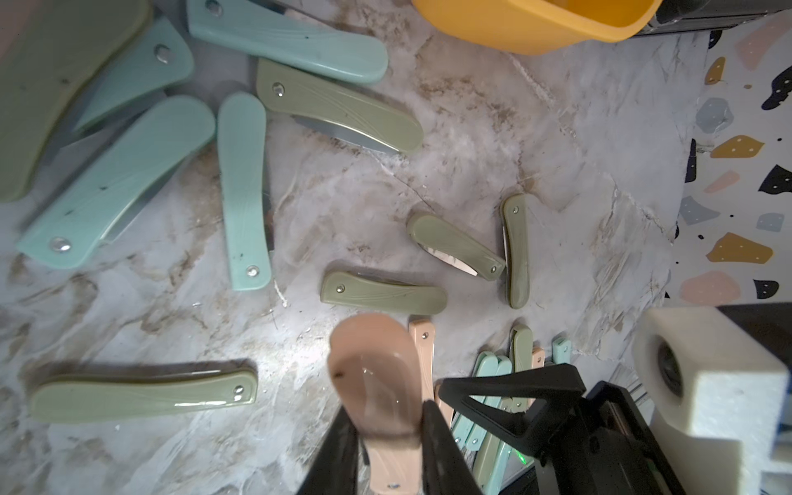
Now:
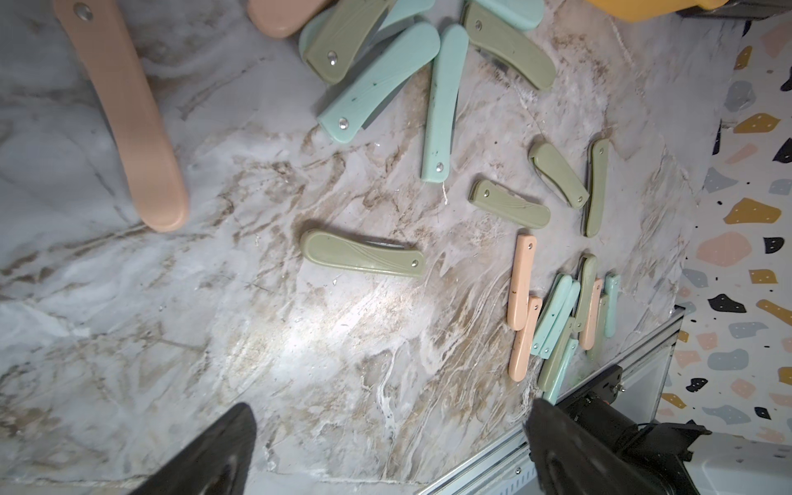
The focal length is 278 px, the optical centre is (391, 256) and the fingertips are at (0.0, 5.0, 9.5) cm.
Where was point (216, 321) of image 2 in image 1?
out of view
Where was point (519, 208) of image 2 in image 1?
[397, 297]
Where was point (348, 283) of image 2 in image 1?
[142, 425]
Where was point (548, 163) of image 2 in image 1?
[434, 238]
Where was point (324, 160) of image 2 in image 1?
[56, 287]
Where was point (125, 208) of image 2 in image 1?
out of view
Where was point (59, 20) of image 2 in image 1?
out of view
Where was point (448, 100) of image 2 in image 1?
[245, 190]
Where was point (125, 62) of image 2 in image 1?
out of view
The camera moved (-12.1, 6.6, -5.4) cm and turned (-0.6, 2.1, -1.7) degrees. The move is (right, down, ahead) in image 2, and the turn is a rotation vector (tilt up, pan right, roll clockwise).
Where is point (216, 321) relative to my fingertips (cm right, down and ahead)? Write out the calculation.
Same point in image 1: out of view, so can't triangulate
Depth by eye ≈ 17.7 cm
Right of the camera ≈ -11.1 cm
Down from the camera ≈ 3.9 cm
Offset = (right, down, depth) − fingertips = (-11.1, 3.9, 17.7) − (0.0, 5.0, 9.5) = (-11.1, -1.1, 8.2) cm
Would the fingertips close on that exact spot? no
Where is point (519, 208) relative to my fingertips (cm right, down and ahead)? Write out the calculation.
Same point in image 1: (397, 297)
Lens distortion: small
Corrected for the turn = (397, 297) rotated by (0.6, -2.1, 1.7) degrees = (386, 294)
Shift in x = 386 − 519 = -133 px
Pixels from centre = 386 − 391 = -5 px
Depth = (focal length × move right − pixels from centre × move ahead) / shift = (278 × (-12.1) − (-5) × (-5.4)) / (-133) = (-3363.8 − 27) / (-133) = -3390.8 / (-133) = 25.5 cm
Right of the camera ≈ 11.8 cm
Down from the camera ≈ -4.2 cm
Offset = (right, down, depth) − fingertips = (11.8, -4.2, 25.5) − (0.0, 5.0, 9.5) = (11.8, -9.2, 16.0) cm
Would the fingertips close on that exact spot? no
